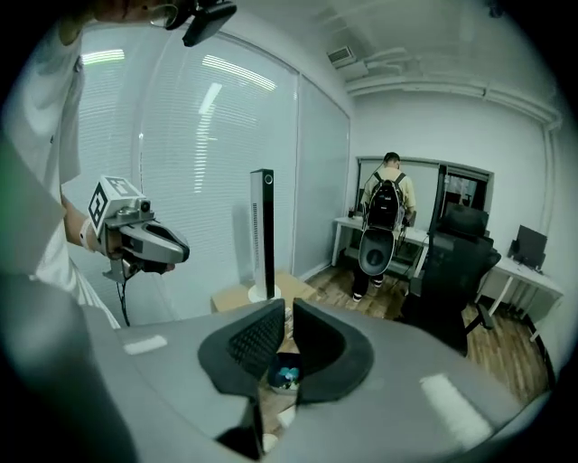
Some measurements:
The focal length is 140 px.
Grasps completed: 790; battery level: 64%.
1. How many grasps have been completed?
A total of 790 grasps have been completed.
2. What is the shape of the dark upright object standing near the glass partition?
It is a tall, narrow column.
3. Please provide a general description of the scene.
The photo shows an indoor room with white walls, a wood-look floor and a partition with blinds on the left. A person stands at the far side facing away, while another person close to the camera on the left holds a device bearing a black-and-white marker. Office furniture occupies the right side, and a pair of dark gripper jaws appears in the foreground.
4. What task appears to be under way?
Operating hand-held gripper devices, possibly for a demonstration.
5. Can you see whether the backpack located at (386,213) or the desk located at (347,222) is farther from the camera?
desk
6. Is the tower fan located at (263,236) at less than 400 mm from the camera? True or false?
false
